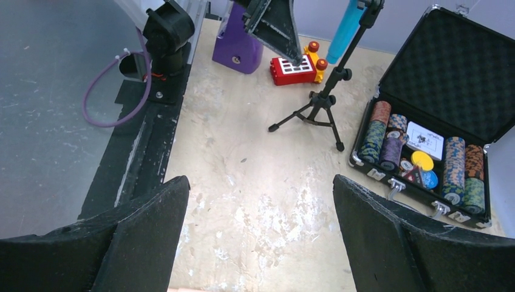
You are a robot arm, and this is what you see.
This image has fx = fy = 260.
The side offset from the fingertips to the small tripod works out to 0.121m to the right.
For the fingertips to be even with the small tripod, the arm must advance 0.343m.
